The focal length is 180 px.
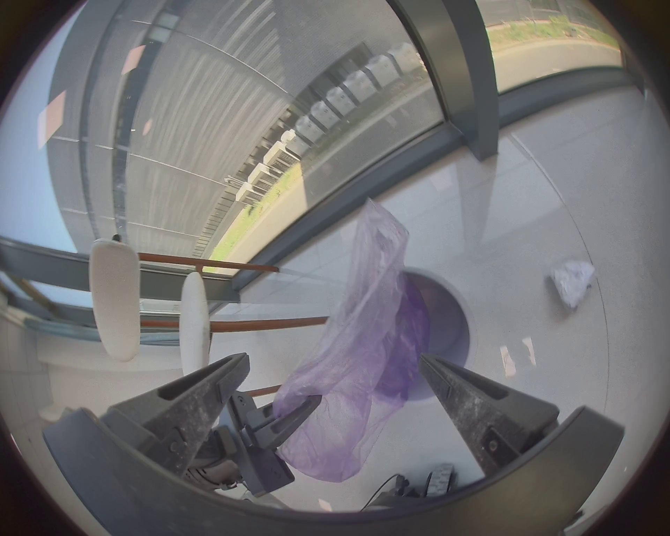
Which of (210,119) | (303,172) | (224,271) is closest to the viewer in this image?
(210,119)

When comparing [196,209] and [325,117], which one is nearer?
[325,117]

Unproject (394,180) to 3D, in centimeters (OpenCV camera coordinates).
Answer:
(19.1, -28.3, 53.2)

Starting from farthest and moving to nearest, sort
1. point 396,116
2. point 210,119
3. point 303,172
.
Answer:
point 303,172
point 396,116
point 210,119

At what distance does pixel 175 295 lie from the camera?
2.668ft

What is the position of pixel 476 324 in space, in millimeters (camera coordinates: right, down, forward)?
(352, 138, 367)

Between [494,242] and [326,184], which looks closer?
[494,242]

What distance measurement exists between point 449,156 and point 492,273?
368mm

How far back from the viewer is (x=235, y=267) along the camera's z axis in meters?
0.70

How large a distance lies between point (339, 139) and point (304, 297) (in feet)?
1.92

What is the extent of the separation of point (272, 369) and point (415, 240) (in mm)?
875

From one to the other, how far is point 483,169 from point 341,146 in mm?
424

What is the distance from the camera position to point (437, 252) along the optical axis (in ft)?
1.50

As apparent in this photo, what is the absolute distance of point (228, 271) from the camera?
1.09 metres

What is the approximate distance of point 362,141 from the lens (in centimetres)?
48.0

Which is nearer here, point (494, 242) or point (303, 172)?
point (494, 242)

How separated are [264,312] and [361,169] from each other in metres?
0.82

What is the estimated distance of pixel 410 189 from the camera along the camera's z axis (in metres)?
0.52

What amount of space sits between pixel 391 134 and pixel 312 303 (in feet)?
2.15

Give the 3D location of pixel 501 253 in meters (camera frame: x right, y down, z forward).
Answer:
(0.414, -0.038, 0.348)

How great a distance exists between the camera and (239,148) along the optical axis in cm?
41.8

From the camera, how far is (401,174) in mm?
513

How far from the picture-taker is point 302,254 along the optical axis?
31.10 inches
